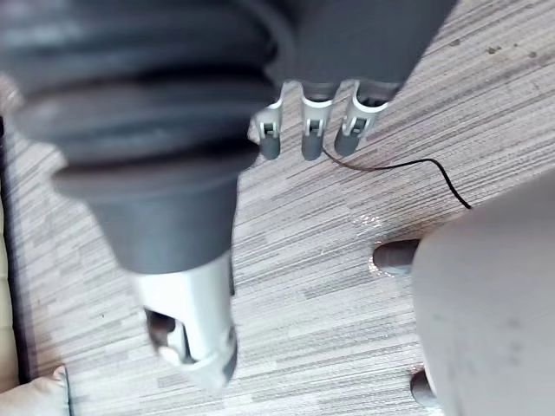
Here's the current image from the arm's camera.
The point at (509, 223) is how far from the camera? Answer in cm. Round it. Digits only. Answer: 14
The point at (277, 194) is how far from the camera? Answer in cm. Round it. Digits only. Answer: 63
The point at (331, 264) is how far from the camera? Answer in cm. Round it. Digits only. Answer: 57
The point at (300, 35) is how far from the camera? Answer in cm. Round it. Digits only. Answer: 5
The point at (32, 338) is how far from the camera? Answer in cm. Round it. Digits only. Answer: 96
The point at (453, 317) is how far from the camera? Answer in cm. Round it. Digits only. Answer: 16
